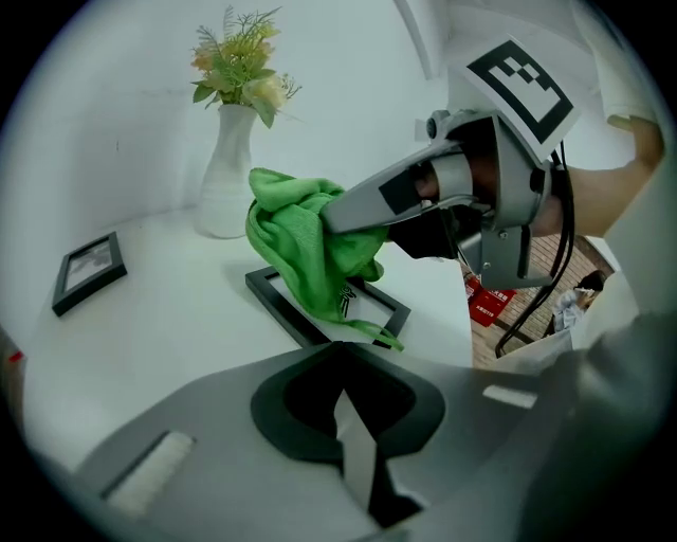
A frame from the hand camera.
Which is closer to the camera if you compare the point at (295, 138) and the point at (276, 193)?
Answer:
the point at (276, 193)
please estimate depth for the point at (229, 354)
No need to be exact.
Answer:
10 cm
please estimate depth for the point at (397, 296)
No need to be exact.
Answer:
21 cm
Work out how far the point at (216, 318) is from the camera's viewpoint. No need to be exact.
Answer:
12 cm
